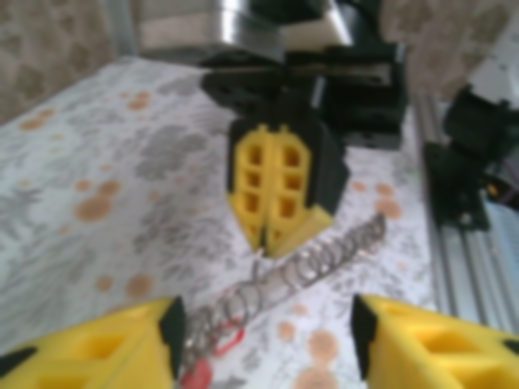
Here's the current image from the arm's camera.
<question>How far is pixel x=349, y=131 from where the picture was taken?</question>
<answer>Roughly 17.5 centimetres.</answer>
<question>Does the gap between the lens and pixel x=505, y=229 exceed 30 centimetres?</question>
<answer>Yep.</answer>
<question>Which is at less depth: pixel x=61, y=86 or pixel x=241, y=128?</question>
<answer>Pixel x=241, y=128 is the nearer one.</answer>
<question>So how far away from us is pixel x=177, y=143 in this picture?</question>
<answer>Approximately 53.2 centimetres.</answer>
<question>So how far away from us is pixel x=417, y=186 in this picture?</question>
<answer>Its depth is about 48.4 centimetres.</answer>
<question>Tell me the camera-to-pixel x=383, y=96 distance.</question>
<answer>15.0 centimetres.</answer>
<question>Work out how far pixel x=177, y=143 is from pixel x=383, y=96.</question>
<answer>That's roughly 43.2 centimetres.</answer>
